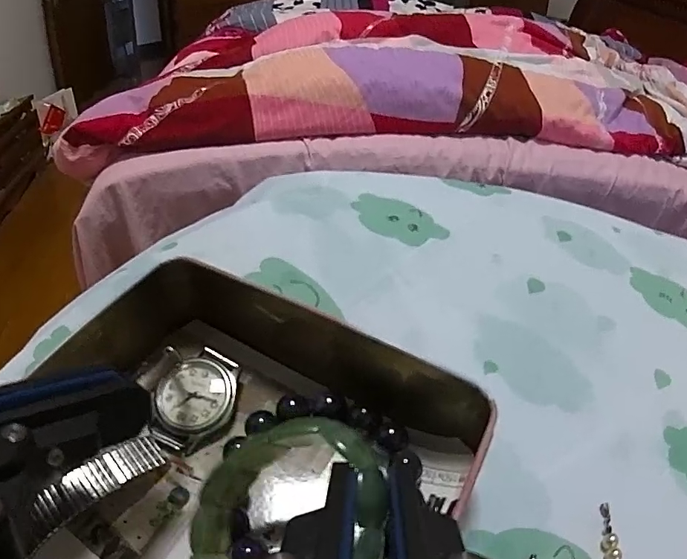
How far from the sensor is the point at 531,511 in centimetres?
15.0

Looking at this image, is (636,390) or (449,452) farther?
(636,390)

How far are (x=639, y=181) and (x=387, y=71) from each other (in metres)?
0.575

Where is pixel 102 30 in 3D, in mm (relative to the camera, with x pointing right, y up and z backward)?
(-2060, 2257, -3124)

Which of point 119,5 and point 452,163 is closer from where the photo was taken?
point 452,163

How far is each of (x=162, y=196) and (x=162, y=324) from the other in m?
0.608

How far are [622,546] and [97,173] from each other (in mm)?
920

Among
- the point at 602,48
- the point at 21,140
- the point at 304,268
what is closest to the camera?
the point at 304,268

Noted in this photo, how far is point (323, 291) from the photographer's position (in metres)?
0.242

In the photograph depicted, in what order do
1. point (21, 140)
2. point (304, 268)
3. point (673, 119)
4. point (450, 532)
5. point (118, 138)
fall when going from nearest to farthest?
point (450, 532)
point (304, 268)
point (118, 138)
point (673, 119)
point (21, 140)

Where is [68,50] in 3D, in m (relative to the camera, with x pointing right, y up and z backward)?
(-2.007, 1.783, -2.607)

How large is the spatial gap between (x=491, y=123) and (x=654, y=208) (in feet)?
1.399

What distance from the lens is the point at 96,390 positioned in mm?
111

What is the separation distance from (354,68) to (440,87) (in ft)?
0.531

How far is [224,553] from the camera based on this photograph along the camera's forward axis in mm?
109

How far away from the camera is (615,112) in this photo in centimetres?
90.6

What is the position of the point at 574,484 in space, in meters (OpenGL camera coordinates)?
(0.096, -0.082, -0.157)

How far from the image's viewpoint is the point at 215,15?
266.5cm

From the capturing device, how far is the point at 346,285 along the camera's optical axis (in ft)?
0.804

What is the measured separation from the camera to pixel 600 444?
0.559 feet

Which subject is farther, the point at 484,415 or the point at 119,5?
the point at 119,5

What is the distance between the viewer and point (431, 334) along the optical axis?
0.220 metres

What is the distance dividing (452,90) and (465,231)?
621mm
